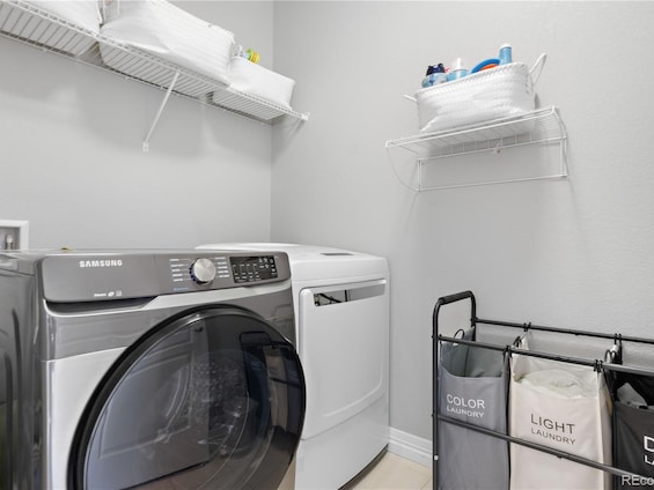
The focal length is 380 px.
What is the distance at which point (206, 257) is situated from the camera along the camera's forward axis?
3.19 ft

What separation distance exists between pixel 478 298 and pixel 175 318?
117cm

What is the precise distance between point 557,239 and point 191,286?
1.24 metres

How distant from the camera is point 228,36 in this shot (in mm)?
1533

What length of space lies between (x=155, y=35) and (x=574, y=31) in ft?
4.81

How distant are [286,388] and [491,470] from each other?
697 millimetres

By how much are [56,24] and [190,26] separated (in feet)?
1.38

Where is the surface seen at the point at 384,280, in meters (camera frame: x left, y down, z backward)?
(-0.26, 0.16, -1.72)

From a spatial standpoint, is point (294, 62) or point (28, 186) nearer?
point (28, 186)

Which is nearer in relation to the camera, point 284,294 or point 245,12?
point 284,294

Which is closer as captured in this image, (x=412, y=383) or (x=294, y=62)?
(x=412, y=383)

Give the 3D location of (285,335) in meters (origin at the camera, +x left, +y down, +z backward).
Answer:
(0.13, 0.27, -1.15)

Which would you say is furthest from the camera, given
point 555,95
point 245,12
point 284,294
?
point 245,12

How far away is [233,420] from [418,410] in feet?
3.17

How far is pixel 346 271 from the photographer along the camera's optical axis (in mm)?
1431

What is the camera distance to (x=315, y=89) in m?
2.08

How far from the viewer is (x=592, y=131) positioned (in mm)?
1308

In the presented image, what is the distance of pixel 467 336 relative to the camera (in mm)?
1449

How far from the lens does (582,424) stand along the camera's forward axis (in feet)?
3.41

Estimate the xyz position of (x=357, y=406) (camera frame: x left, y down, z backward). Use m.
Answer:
(-0.12, 0.62, -1.47)

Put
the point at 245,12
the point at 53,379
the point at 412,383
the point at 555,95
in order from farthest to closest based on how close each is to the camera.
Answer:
the point at 245,12
the point at 412,383
the point at 555,95
the point at 53,379

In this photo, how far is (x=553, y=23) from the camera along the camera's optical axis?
1.38 meters

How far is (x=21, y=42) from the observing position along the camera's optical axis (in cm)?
134
